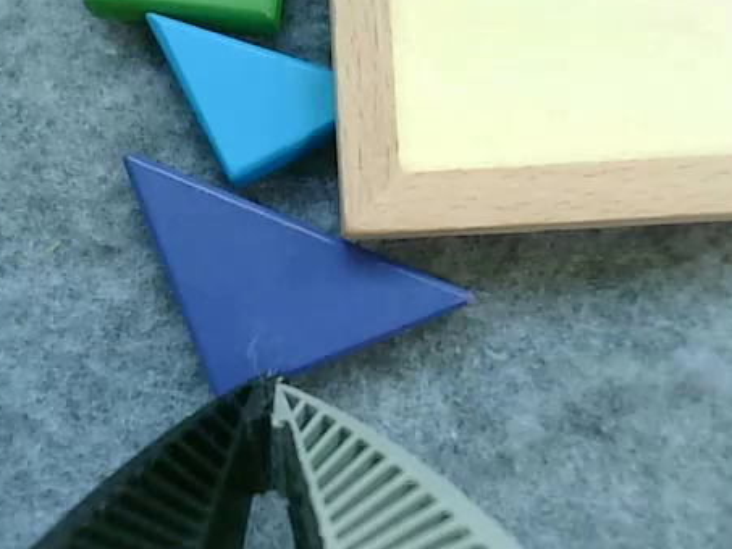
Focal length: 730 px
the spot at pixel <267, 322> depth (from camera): 12.3 centimetres
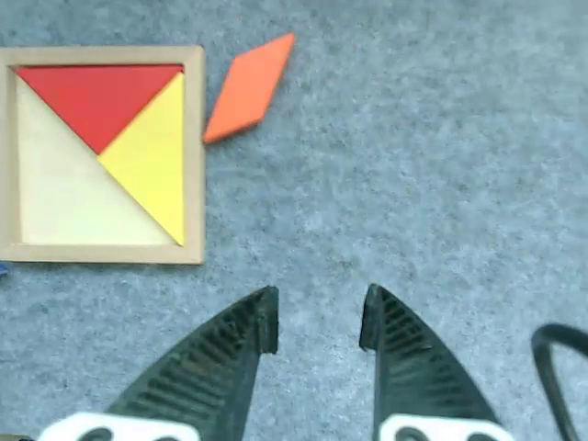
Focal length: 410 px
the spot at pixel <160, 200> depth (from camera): 23.1 centimetres
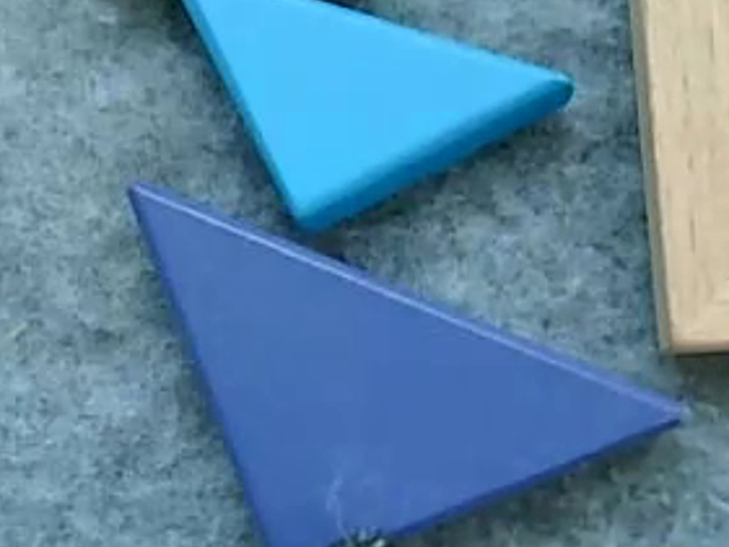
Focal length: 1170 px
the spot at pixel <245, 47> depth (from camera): 13.3 centimetres
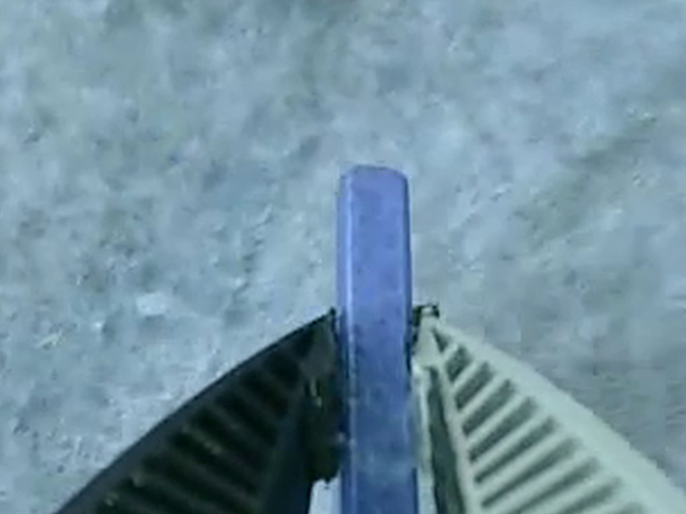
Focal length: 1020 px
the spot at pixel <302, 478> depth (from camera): 11.2 centimetres
